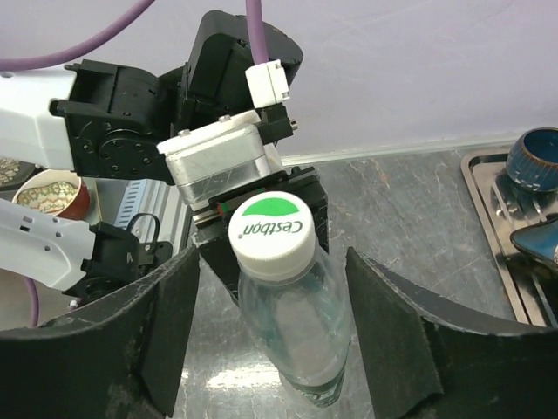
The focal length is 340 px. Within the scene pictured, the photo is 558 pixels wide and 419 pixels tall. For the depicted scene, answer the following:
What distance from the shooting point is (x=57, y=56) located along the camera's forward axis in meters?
0.227

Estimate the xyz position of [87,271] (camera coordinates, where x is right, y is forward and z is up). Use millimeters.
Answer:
(-197, 351, -63)

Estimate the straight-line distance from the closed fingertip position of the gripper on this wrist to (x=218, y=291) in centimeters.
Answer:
35.7

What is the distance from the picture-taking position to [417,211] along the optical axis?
51.1 centimetres

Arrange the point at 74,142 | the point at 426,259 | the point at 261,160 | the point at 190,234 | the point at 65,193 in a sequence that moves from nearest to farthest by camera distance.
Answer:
the point at 261,160 < the point at 74,142 < the point at 426,259 < the point at 190,234 < the point at 65,193

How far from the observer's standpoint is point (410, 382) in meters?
0.079

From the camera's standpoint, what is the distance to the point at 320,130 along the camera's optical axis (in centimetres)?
63.4

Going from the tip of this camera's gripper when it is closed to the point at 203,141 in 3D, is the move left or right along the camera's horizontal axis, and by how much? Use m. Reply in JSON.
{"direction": "left", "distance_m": 0.030}

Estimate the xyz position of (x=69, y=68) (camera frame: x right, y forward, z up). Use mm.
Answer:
(-141, 229, 96)

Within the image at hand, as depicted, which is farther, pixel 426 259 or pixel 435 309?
pixel 426 259

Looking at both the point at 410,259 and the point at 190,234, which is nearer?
the point at 410,259

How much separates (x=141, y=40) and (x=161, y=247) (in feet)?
1.021

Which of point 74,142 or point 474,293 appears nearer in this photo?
point 74,142

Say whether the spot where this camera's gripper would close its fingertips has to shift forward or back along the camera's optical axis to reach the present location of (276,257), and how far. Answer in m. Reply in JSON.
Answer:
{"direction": "back", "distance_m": 0.034}

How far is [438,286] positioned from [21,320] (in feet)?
1.959

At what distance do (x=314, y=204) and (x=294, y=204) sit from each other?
68mm

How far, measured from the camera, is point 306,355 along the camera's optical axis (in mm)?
157

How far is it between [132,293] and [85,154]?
17.5cm

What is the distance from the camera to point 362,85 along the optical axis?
1.836 ft

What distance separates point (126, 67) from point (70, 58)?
3.7cm

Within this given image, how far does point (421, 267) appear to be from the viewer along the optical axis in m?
0.458

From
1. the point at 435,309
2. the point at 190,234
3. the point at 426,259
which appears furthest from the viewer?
the point at 190,234

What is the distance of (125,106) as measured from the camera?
22.3 cm

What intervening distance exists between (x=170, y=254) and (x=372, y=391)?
463 millimetres

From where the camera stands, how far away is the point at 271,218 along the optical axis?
0.124m

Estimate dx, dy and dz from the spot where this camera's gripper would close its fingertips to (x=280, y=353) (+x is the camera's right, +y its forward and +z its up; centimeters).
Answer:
(0.3, 0.7, -4.5)

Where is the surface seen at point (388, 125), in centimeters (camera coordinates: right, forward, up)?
(20.3, 62.2, 15.5)
